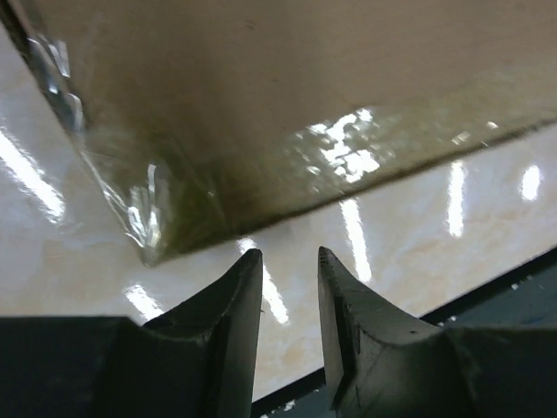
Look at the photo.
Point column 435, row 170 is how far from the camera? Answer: 17 centimetres
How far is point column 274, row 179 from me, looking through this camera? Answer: 10 centimetres
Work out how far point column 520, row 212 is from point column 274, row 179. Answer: 18 centimetres
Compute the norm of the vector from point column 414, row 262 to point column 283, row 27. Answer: 16 centimetres
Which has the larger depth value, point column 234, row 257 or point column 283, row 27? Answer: point column 234, row 257
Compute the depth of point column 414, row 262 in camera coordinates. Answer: 20 centimetres
